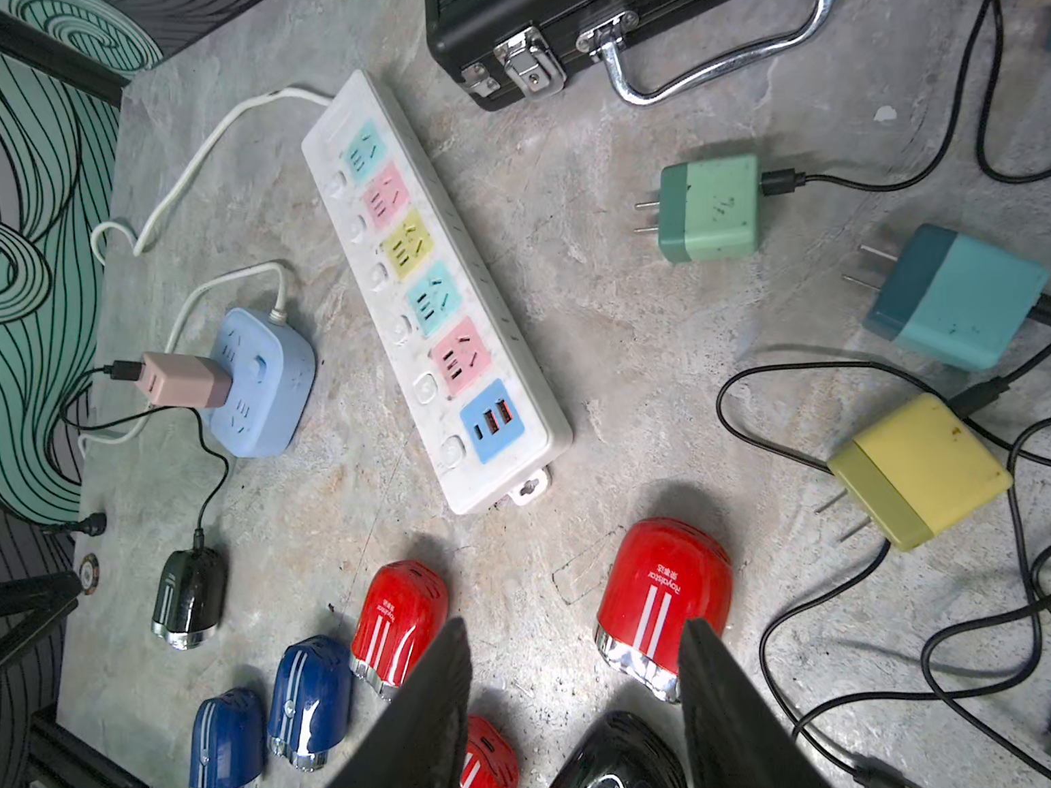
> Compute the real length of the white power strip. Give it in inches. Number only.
12.2
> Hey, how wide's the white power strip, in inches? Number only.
3.3
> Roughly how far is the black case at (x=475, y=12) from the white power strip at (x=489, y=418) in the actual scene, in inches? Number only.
8.0
